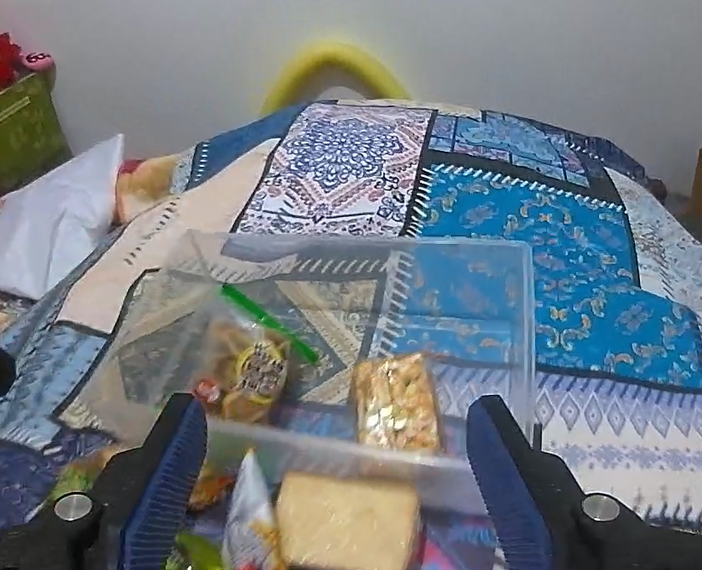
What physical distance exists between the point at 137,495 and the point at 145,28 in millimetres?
1586

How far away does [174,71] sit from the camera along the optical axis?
1404 millimetres

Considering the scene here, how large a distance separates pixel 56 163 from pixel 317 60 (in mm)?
981

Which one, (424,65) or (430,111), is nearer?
(430,111)

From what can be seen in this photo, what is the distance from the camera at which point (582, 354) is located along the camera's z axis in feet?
1.125

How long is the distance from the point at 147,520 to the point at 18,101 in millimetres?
1731

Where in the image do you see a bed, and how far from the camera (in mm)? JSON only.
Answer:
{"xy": [600, 437], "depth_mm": 294}

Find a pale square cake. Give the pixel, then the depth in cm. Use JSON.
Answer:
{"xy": [349, 521], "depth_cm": 24.1}

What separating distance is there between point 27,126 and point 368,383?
5.291 feet

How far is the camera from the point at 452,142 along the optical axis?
0.566 m

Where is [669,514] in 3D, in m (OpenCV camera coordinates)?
(0.187, 0.134, 0.240)

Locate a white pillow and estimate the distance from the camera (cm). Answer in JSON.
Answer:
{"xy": [47, 228], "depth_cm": 83.1}

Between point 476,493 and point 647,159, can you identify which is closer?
point 476,493

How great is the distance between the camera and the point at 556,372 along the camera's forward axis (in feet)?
1.094

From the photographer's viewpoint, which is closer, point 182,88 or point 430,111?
point 430,111

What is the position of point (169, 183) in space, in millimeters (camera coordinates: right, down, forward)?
(-287, -161, 776)

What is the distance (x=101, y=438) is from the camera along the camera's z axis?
33.9cm

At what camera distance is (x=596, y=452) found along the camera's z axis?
28.3 centimetres

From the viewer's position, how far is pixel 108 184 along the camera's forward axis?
2.833ft

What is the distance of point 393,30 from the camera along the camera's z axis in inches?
48.34
